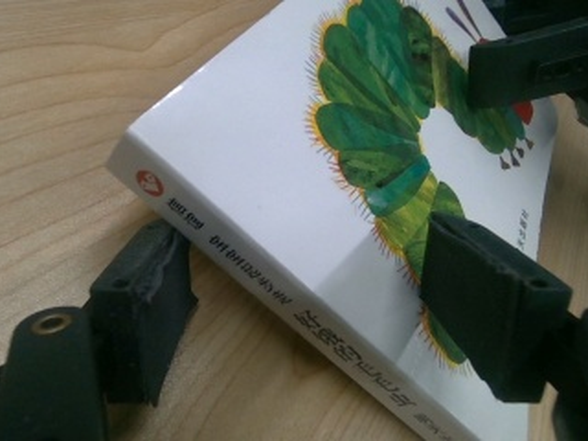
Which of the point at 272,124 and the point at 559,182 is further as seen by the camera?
the point at 559,182

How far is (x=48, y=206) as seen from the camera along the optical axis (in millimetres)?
100

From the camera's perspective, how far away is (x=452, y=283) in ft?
0.282

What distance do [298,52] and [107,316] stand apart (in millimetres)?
74

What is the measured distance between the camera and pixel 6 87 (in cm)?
11.2

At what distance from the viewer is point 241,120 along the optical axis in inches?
3.25

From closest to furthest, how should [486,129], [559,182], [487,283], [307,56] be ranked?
[487,283] < [307,56] < [486,129] < [559,182]

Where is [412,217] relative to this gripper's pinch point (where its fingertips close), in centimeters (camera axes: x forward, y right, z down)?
(-0.9, 2.9, -0.8)

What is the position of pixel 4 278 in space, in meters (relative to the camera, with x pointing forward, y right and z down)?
(0.087, -0.067, 0.013)

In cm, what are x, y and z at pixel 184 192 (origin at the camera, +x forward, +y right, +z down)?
(7.3, -2.0, -0.5)

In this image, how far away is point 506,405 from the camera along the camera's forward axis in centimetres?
10.5

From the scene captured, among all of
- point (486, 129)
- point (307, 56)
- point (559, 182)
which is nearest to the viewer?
point (307, 56)

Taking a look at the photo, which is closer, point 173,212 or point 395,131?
point 173,212

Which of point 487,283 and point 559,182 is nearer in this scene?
point 487,283

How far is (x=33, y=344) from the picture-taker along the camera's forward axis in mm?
55

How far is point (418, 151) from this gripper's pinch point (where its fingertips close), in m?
0.044

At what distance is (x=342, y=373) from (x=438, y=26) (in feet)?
0.458

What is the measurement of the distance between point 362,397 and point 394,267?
0.147ft

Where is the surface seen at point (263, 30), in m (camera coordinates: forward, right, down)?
(0.093, -0.007, -0.045)

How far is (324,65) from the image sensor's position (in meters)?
0.101

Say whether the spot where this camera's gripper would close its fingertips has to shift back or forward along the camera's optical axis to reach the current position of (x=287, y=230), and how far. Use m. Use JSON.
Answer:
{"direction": "back", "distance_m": 0.033}

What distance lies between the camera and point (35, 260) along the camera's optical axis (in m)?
0.092

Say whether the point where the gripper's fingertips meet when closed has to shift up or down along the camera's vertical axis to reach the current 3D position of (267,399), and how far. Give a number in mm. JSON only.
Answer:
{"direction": "down", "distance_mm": 39}

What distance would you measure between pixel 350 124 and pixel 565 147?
0.911ft

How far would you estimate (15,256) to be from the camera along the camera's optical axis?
0.090 metres

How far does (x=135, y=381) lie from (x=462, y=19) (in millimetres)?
192

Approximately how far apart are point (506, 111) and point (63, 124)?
17.8 cm
